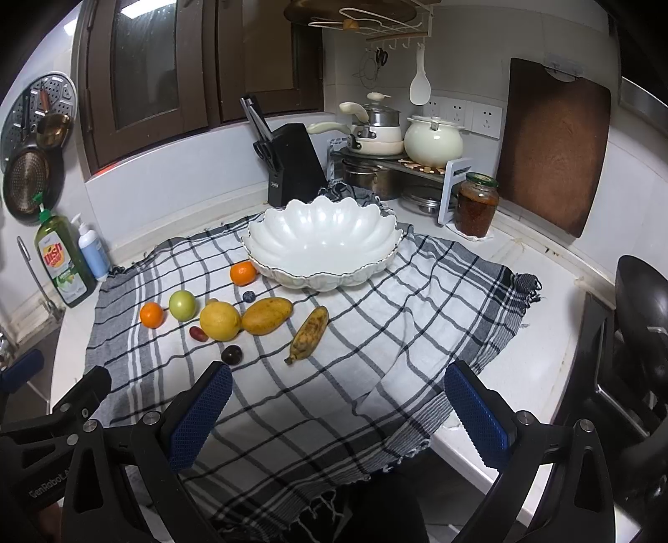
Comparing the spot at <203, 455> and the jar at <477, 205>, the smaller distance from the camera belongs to the spot at <203, 455>.
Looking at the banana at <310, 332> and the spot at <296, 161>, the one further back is the spot at <296, 161>.
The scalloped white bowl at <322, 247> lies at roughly 0.522 metres from the camera.
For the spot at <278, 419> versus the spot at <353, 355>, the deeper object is the spot at <353, 355>.
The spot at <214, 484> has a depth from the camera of 0.192 metres.
